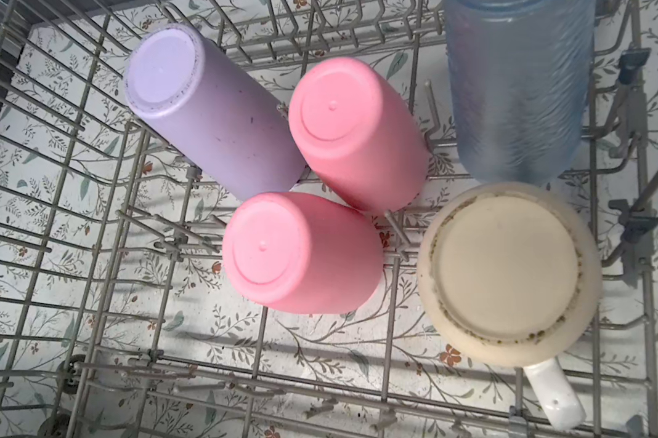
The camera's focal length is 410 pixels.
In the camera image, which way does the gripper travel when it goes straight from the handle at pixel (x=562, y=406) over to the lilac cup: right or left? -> left
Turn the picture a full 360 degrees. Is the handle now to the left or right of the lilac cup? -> right
